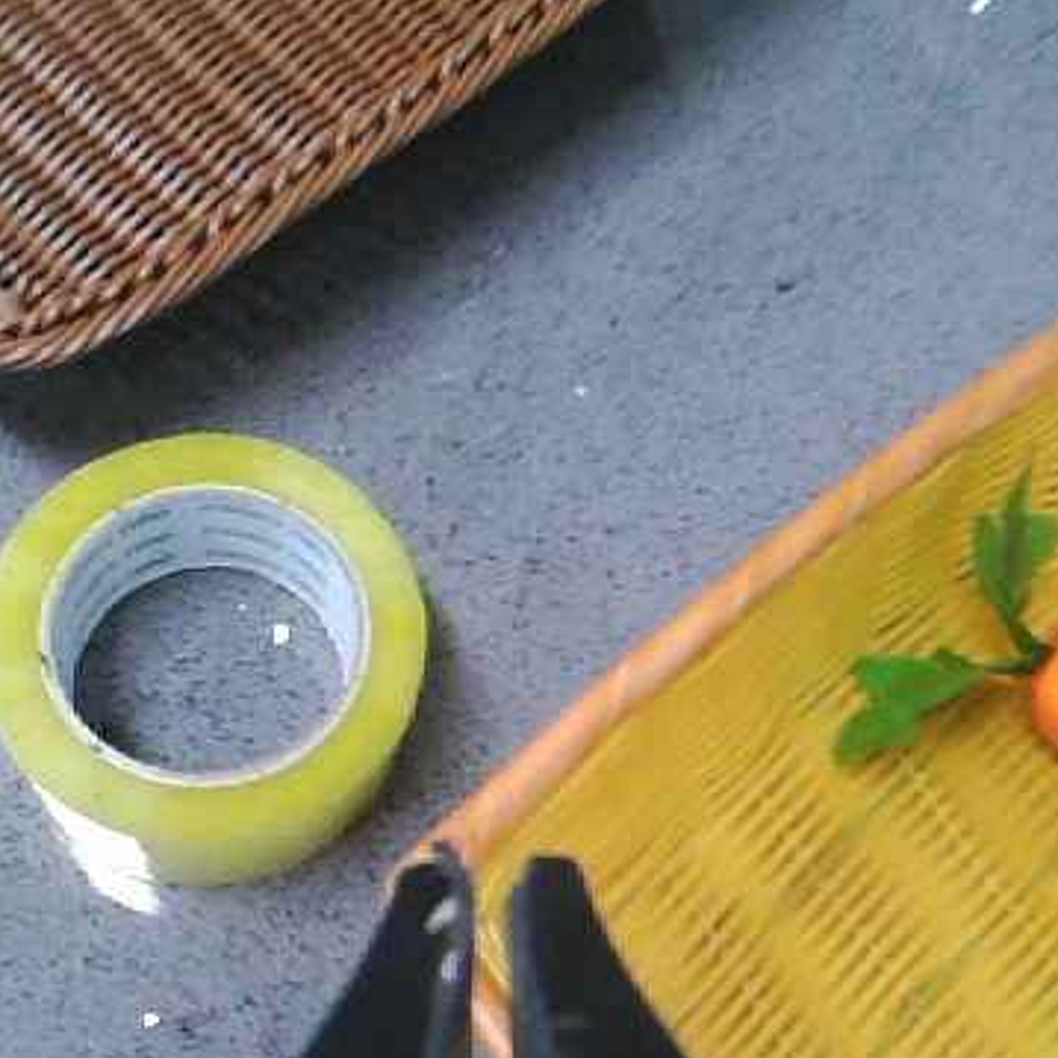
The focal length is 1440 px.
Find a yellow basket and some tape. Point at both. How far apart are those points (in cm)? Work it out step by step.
Yellow basket: pixel (959, 971), depth ≈ 39.3 cm
Tape: pixel (160, 508), depth ≈ 37.8 cm
Gap in the image plane ≈ 24.7 cm
Depth gap = 39.3 − 37.8 = 1.5 cm
Distance = √(gap in the image plane² + depth gap²) = √(24.7² + 1.5²) = 24.7 cm
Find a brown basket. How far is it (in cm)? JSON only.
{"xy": [36, 110], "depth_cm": 45.2}
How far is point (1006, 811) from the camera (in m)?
0.413
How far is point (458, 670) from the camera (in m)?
0.417
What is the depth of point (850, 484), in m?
0.377
